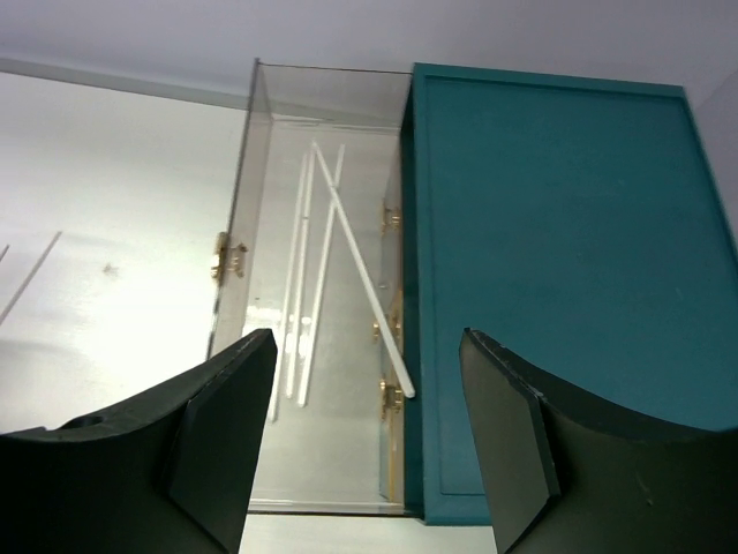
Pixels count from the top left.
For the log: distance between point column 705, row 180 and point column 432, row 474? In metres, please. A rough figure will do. 0.30
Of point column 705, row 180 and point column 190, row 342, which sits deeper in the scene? point column 190, row 342
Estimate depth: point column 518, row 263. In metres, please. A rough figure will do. 0.30
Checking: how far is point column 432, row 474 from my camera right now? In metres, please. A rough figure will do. 0.24
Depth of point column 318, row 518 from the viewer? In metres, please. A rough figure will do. 0.44
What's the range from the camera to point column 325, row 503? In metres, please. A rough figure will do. 0.44
